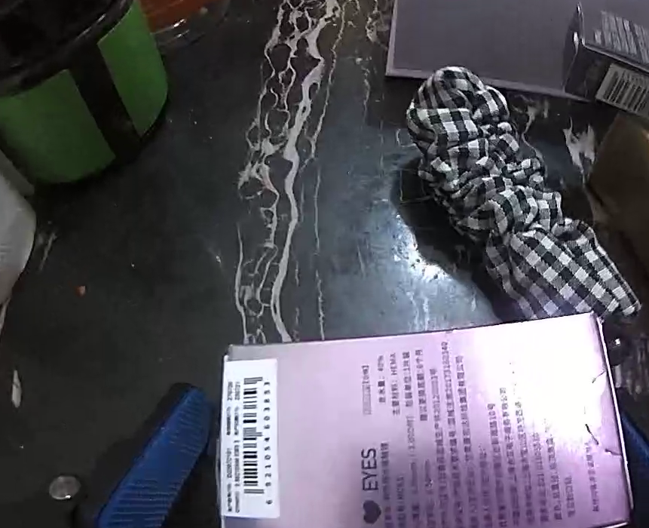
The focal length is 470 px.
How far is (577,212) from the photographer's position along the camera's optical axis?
0.137m

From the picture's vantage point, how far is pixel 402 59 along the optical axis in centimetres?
16.4

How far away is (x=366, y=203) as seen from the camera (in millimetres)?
145

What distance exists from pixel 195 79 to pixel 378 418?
0.155m

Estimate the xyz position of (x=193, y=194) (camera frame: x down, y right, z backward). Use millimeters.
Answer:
(-23, -45, -152)

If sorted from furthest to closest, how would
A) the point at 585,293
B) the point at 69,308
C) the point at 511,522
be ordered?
the point at 69,308 > the point at 585,293 > the point at 511,522

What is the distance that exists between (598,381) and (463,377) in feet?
0.101

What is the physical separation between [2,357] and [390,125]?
0.530 feet

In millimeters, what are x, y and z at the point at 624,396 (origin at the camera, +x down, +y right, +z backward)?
(31, 68, -87)

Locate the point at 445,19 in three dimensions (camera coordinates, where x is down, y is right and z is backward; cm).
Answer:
(-8.7, 4.0, -14.4)

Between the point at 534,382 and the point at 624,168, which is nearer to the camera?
the point at 534,382

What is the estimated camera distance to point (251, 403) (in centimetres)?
10.3

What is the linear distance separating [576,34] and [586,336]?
3.09 inches

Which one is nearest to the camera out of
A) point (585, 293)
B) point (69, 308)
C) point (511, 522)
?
point (511, 522)

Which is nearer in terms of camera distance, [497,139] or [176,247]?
[497,139]

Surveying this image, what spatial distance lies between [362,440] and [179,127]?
13.4 centimetres

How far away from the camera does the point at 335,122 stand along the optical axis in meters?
0.163

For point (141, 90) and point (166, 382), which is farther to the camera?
point (141, 90)

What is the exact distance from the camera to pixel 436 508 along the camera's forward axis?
8.2 cm

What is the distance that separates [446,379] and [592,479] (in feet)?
0.129

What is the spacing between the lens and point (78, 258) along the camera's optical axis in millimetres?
145

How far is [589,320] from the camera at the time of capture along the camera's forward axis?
0.093m

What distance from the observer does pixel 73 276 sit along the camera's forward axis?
5.58 inches
